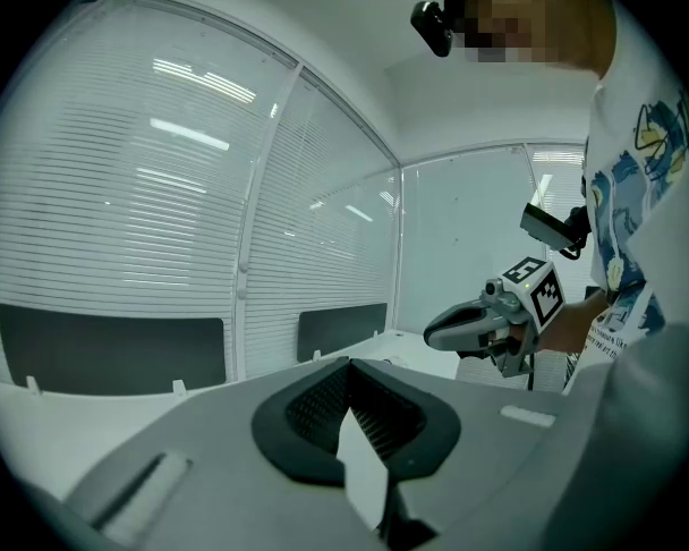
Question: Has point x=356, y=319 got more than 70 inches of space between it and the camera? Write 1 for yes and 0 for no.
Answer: 0

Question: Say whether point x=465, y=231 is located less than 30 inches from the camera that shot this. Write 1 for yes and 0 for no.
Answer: 0

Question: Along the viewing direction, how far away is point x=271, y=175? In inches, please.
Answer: 24.0 inches.

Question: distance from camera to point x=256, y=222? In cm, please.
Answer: 58.5 centimetres.

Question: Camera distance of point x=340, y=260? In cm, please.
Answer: 93.1 centimetres.

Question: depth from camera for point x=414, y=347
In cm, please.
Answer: 100.1 centimetres.

